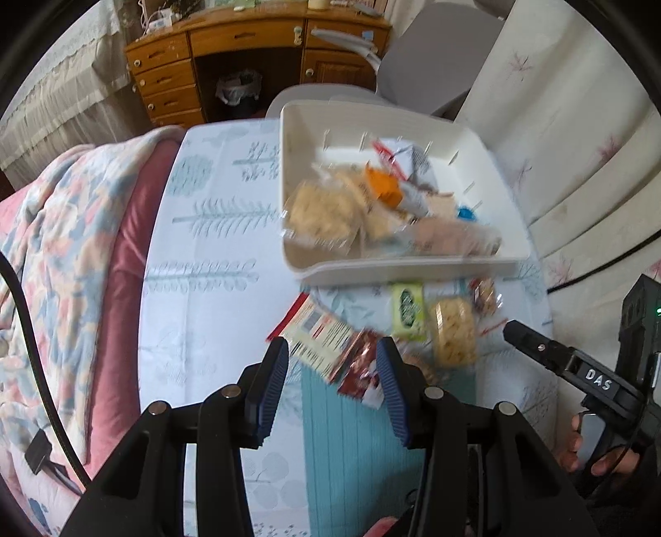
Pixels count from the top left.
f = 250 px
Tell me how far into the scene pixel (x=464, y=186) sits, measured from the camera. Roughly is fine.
38 centimetres
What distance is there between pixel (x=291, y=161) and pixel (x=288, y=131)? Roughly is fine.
5 centimetres
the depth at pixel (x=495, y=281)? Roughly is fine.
34 centimetres
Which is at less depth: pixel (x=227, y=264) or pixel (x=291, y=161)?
pixel (x=227, y=264)
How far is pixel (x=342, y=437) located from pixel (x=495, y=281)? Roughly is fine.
32 centimetres
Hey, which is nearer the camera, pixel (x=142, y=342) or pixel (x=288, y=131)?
pixel (x=142, y=342)
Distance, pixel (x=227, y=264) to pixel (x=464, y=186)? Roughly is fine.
40 centimetres
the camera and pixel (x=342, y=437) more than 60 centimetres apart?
no
